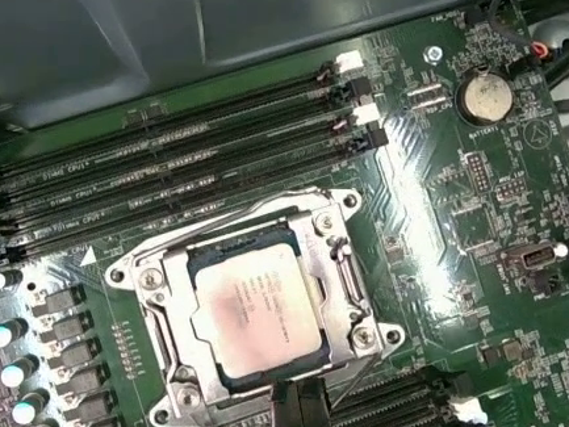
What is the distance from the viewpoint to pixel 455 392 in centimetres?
19.3

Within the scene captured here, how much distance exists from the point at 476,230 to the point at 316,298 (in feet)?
0.237

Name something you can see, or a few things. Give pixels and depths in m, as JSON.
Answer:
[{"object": "CPU socket", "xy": [256, 309], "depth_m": 0.195}, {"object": "motherboard", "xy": [477, 231], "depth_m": 0.214}]

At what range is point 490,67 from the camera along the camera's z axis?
0.686 feet

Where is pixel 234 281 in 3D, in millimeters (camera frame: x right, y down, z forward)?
(-19, 25, 194)

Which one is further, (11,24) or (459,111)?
(459,111)

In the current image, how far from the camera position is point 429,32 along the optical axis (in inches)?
8.43

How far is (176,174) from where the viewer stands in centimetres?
19.8

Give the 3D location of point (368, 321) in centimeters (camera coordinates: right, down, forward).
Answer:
(3.2, 4.1, 20.2)

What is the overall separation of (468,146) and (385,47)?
5.3 centimetres

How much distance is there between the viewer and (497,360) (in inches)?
8.37

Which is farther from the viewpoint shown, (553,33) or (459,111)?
(553,33)

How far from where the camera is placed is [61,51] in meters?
0.146

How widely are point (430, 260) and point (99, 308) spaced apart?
5.13 inches

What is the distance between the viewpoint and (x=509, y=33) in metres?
0.205

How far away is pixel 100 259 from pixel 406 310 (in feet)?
0.397

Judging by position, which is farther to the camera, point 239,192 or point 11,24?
point 239,192

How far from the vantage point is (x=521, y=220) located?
8.49 inches
